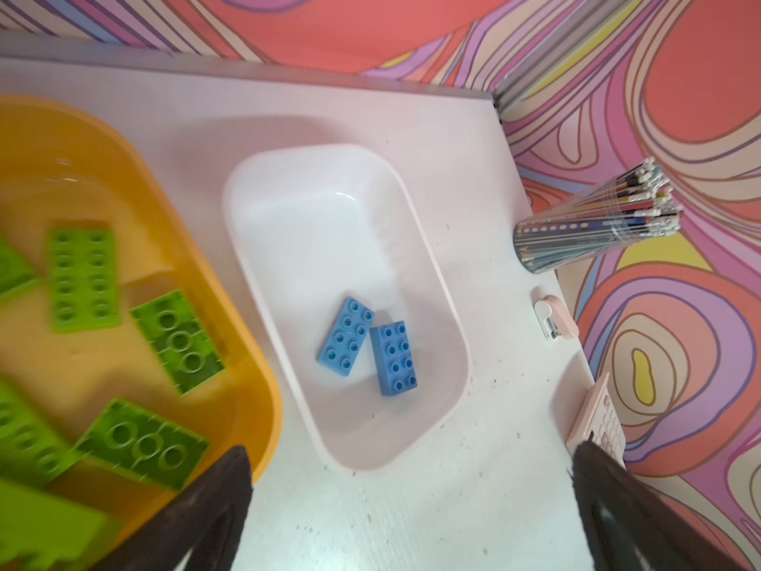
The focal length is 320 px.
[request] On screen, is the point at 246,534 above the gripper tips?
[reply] No.
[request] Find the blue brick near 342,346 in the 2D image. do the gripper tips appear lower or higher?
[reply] The gripper tips are lower in the 2D image.
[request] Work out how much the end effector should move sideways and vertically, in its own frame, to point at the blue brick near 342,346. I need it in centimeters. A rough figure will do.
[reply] It's 6cm to the left and 10cm down.
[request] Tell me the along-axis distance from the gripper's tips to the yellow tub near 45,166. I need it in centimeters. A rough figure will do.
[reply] The yellow tub near 45,166 is 16cm ahead.
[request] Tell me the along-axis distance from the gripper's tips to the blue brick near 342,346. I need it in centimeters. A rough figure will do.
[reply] The blue brick near 342,346 is 18cm ahead.
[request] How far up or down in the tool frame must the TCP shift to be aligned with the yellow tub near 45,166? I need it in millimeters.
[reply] The gripper should go 57mm up.
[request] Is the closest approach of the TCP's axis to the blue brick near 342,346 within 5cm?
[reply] no
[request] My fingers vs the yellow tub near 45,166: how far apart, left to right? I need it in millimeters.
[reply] I'd say 235mm to the left.
